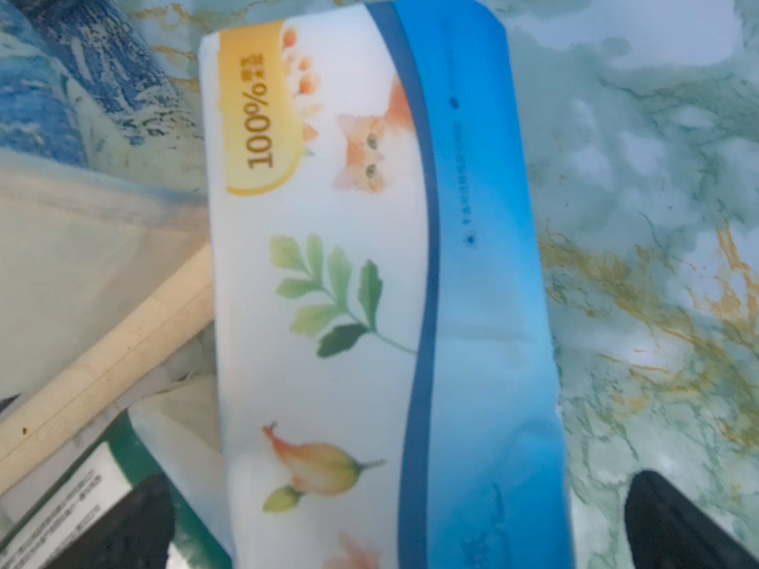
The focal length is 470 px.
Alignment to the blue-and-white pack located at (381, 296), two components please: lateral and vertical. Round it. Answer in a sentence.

The move is 0 cm to the left and 4 cm up.

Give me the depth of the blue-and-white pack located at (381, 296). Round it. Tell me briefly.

Approximately 8 cm.

